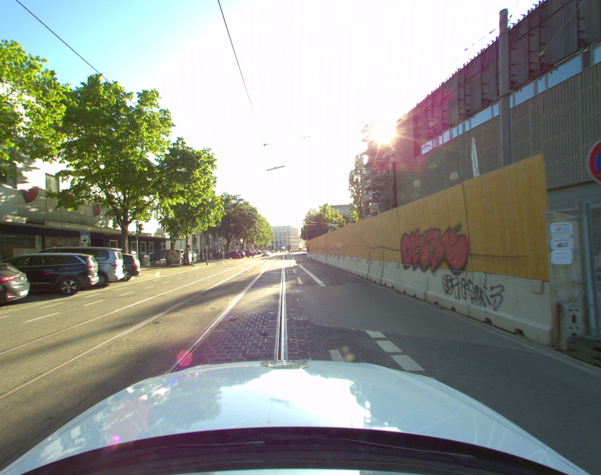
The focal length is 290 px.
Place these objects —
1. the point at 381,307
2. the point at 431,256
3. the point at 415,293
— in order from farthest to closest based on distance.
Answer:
the point at 415,293 → the point at 431,256 → the point at 381,307

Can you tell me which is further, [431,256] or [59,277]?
[59,277]

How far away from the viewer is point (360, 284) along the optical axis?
1273cm

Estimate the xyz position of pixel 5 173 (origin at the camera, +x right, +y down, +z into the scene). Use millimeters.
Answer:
(-10534, -2265, 9805)

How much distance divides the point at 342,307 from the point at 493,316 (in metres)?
3.24

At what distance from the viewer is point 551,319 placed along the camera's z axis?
477 cm

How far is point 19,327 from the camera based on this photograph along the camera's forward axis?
20.2 ft

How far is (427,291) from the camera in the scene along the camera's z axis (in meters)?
8.77

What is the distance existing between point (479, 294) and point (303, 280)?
8.38 m

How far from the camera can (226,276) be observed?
17.0 m

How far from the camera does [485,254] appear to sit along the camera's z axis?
21.0 feet

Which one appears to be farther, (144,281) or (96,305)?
(144,281)

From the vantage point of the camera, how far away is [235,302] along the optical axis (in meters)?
8.54

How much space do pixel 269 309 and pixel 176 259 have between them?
25.5 meters

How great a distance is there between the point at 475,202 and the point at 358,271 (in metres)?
10.3

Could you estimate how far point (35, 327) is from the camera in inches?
234

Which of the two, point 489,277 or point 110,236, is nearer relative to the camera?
point 489,277

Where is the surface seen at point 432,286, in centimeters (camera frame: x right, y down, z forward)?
(371, 139, 854)

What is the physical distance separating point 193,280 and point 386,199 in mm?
35926

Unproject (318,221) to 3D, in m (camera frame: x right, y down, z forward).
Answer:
(4.09, -3.79, 69.93)

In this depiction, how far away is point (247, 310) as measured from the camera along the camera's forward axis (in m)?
7.28

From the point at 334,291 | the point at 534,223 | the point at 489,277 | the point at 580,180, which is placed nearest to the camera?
the point at 534,223

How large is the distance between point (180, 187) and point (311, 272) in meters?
9.46
